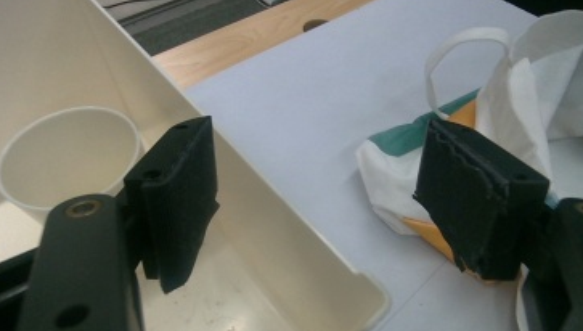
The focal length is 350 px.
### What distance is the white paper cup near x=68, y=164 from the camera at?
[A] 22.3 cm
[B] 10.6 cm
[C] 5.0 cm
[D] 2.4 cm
A

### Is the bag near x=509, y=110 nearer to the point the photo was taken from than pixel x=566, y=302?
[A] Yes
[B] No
B

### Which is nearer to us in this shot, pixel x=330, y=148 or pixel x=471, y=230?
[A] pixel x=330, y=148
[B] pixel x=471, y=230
B

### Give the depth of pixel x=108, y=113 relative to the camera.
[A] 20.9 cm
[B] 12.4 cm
A

